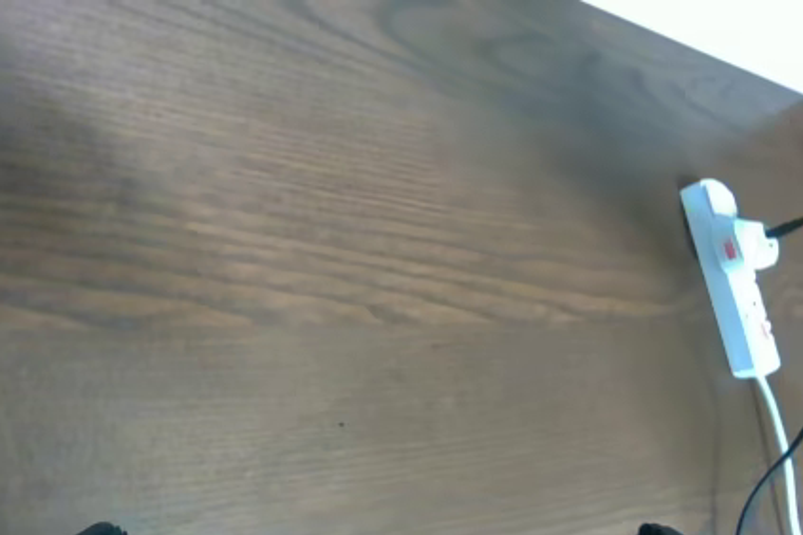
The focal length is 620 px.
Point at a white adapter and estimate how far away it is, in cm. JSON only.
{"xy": [735, 249], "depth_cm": 59.2}
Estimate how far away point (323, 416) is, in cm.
36.1
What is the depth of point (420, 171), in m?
0.455
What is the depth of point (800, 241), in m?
0.784
